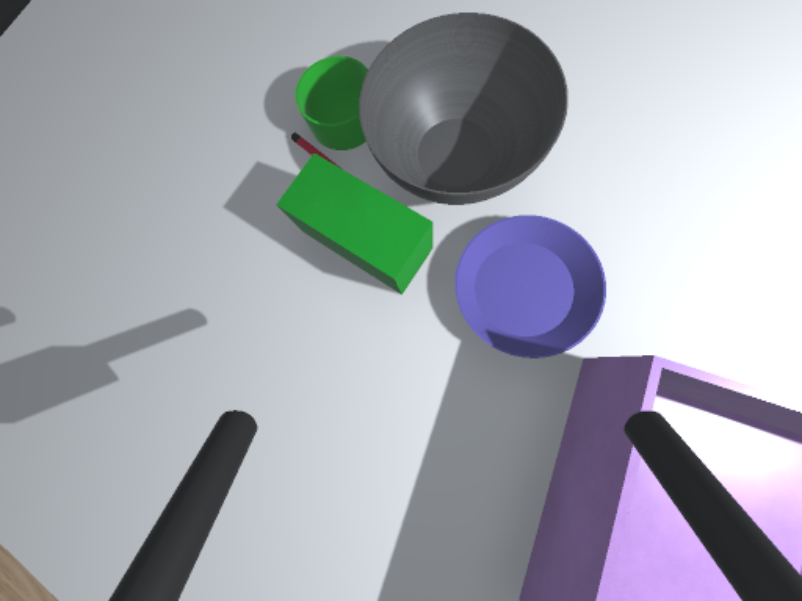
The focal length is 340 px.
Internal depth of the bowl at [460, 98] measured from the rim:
6.3 cm
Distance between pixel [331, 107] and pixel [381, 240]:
17.0 cm
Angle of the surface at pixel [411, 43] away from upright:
8 deg
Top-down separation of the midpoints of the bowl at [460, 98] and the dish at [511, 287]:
13.4 cm
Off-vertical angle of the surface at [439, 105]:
50 deg
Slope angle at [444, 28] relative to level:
83 deg
